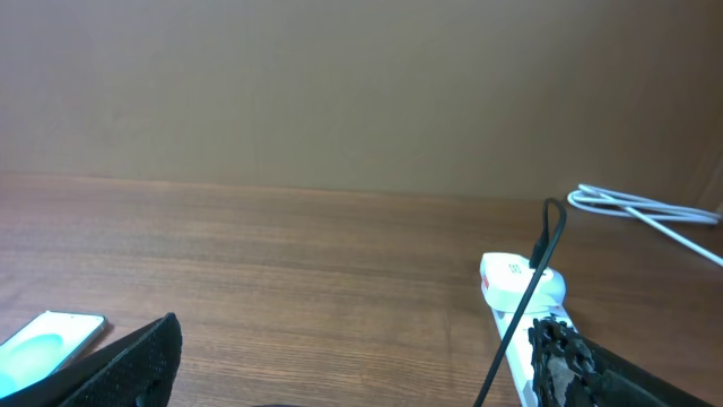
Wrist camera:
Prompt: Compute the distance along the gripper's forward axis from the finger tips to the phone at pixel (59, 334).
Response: 17.2 centimetres.

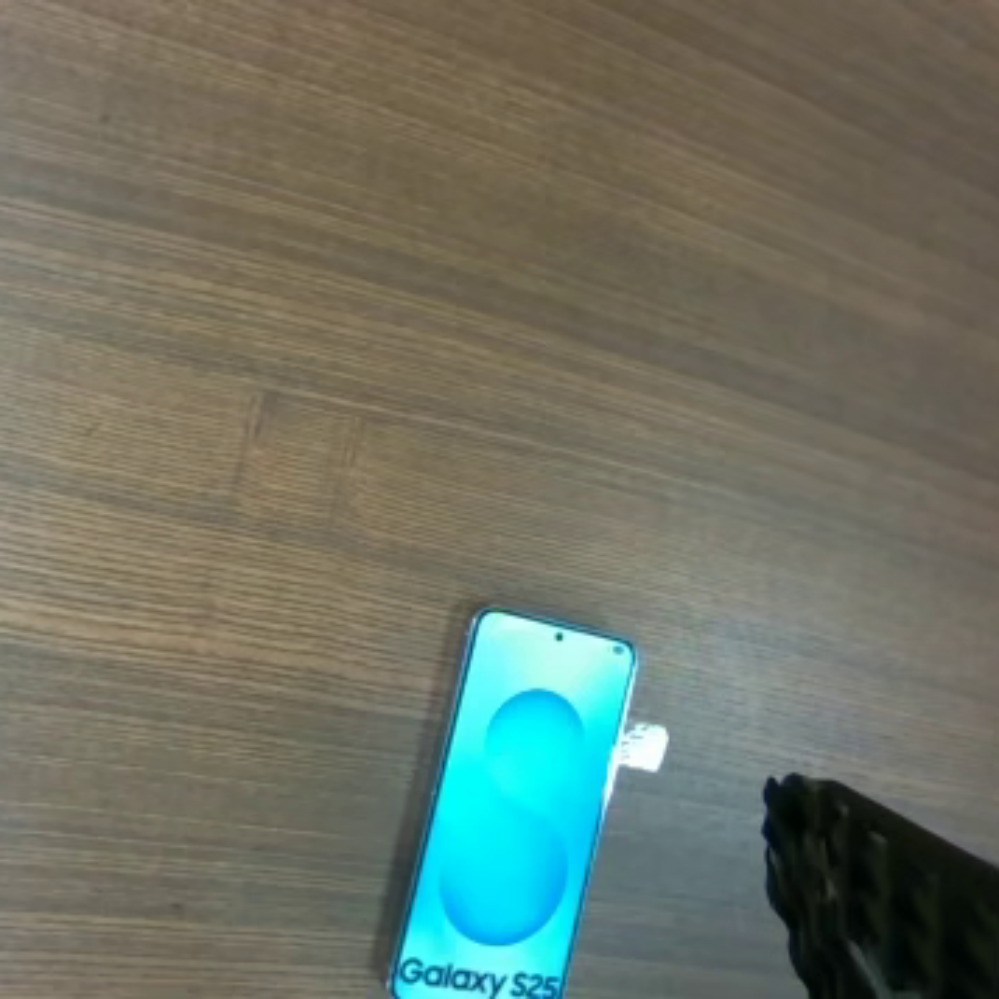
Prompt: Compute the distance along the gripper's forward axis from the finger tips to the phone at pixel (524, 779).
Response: 18.6 centimetres.

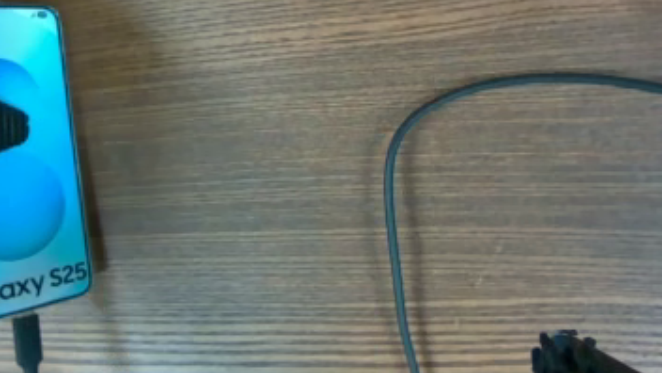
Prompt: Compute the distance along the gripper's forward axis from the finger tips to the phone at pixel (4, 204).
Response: 17.3 centimetres.

